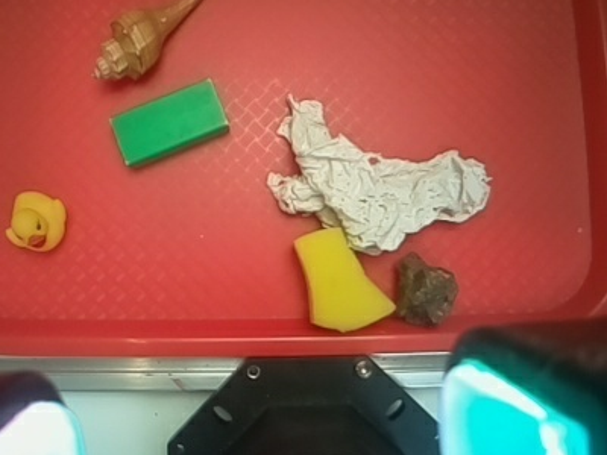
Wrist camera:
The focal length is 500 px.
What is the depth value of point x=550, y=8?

311 millimetres.

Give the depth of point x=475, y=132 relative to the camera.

301 millimetres.

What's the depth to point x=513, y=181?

301 millimetres.

